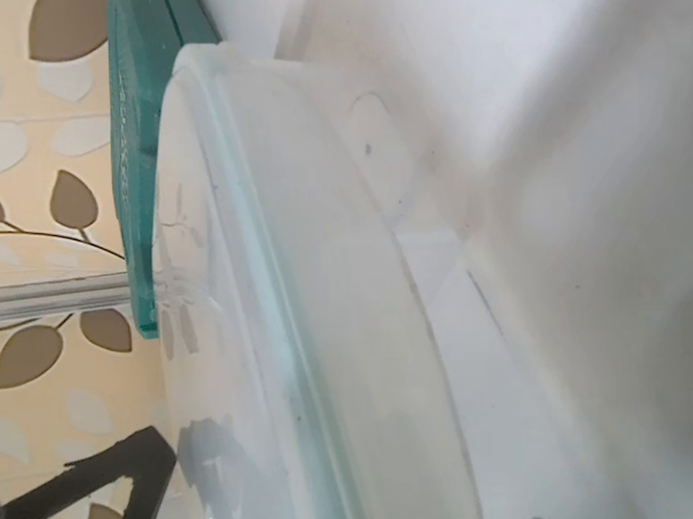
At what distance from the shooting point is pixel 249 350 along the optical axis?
12.2cm

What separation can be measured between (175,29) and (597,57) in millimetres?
312

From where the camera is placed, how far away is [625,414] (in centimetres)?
12.8

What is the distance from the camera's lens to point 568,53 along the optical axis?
12.6 centimetres

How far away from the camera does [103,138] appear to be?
2.158 ft

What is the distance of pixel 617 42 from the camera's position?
115mm

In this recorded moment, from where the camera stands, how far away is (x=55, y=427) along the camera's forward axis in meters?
0.788

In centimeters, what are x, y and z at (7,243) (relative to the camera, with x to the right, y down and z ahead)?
(-42.8, -2.0, 74.9)

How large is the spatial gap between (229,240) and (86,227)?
0.719 m

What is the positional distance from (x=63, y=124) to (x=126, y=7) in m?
0.286

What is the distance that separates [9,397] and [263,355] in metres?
0.812

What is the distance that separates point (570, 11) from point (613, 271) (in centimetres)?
5.1

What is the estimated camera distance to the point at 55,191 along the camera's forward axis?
27.66 inches

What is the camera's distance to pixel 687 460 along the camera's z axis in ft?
0.381

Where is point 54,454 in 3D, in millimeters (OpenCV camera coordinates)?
(-372, 230, 772)

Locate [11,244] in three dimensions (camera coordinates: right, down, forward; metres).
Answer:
(-0.426, -0.020, 0.755)

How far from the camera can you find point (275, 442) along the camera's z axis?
0.113m
